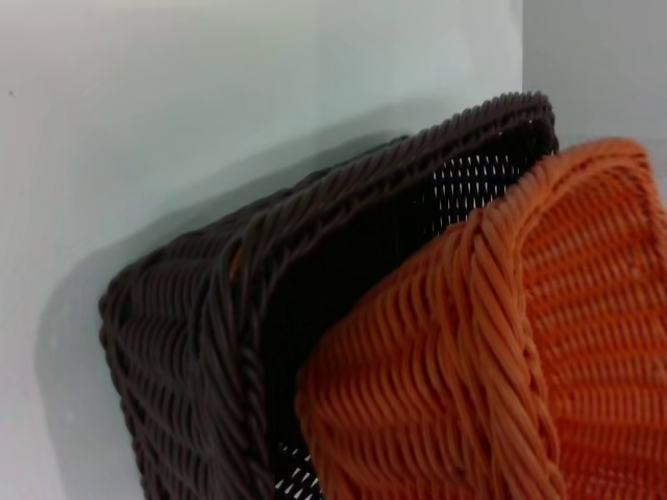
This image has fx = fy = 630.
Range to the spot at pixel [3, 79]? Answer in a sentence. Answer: The scene depth at the spot at pixel [3, 79] is 20.6 cm.
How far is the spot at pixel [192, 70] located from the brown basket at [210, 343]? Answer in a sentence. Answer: The spot at pixel [192, 70] and the brown basket at [210, 343] sit about 13.3 cm from each other.
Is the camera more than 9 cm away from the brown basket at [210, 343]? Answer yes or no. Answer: yes
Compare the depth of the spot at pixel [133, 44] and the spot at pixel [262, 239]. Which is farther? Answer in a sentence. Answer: Between the spot at pixel [133, 44] and the spot at pixel [262, 239], the one lying at greater depth is the spot at pixel [133, 44].
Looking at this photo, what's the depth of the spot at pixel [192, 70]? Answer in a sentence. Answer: Looking through the camera, the spot at pixel [192, 70] is about 26.6 cm away.
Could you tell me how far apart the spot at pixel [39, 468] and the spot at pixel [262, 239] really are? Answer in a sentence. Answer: Measured point to point, the spot at pixel [39, 468] and the spot at pixel [262, 239] are 13.4 cm apart.
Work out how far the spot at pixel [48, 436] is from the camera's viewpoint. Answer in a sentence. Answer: Relative to the camera, the spot at pixel [48, 436] sits at a depth of 24.3 cm.
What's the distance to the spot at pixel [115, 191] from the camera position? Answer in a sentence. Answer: From the viewpoint of this photo, the spot at pixel [115, 191] is 24.7 cm away.
